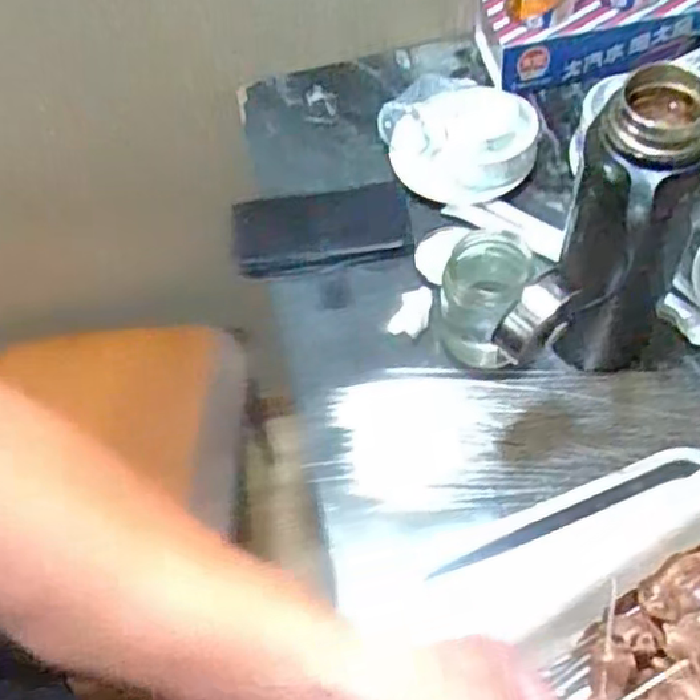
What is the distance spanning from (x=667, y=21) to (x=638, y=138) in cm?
38.2

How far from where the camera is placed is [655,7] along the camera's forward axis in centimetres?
82.7

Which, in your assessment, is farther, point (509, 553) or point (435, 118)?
point (435, 118)

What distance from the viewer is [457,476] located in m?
0.688

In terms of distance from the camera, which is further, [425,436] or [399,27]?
[399,27]

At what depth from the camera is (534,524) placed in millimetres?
650

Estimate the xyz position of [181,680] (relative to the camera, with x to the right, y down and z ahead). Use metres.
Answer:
(-0.070, 0.136, 0.351)

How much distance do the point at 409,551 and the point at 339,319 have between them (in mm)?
222

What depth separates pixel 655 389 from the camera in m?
0.693

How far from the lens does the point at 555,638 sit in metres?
0.561

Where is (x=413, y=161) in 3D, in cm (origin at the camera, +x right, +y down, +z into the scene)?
(6.0, -17.8, 80.8)

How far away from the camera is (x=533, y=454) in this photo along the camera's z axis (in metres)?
0.685

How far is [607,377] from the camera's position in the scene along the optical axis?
2.303 feet

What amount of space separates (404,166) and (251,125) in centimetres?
18.6

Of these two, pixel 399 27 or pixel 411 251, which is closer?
pixel 411 251

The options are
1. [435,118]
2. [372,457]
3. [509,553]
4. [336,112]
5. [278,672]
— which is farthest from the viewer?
[336,112]

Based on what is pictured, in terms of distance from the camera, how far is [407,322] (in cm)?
74.6

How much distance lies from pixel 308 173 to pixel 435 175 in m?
0.133

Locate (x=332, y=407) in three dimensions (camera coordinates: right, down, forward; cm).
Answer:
(-1.5, 5.0, 74.5)

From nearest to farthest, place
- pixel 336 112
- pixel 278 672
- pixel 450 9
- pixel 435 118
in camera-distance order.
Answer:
1. pixel 278 672
2. pixel 435 118
3. pixel 336 112
4. pixel 450 9

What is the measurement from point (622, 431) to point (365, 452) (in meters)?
0.210

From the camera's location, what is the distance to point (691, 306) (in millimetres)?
718

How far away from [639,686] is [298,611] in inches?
9.77
